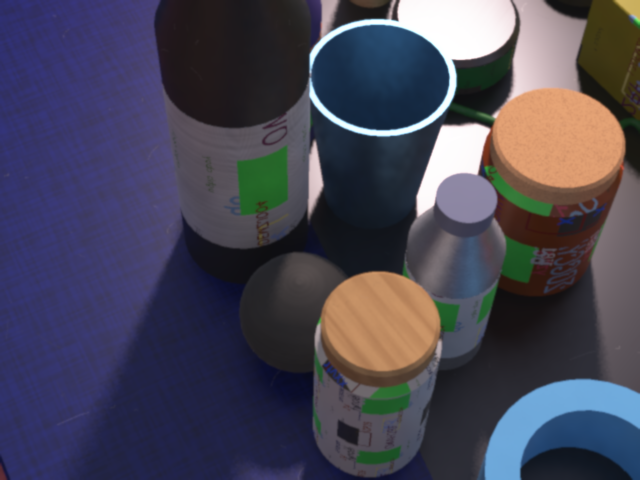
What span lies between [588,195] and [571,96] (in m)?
0.061

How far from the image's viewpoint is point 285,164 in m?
0.635

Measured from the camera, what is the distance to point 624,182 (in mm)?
764

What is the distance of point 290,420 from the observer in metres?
0.672

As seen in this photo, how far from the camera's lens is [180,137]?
621 millimetres

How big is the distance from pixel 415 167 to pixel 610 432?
181mm

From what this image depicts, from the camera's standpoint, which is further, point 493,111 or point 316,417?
point 493,111

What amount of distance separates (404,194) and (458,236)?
125mm

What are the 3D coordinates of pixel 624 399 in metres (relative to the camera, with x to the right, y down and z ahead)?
(0.159, 0.083, 0.629)

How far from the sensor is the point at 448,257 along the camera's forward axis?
60.3 cm

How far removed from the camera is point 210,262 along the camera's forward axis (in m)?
0.710

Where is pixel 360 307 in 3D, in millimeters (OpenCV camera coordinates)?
(19, 32, 570)

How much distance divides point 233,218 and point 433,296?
0.391 ft

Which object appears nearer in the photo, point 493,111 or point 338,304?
point 338,304

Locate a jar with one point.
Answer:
[551, 185]

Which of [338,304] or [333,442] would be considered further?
[333,442]

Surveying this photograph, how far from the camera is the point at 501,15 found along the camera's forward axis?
2.600 feet

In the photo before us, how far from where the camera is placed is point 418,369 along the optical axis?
55.9 centimetres
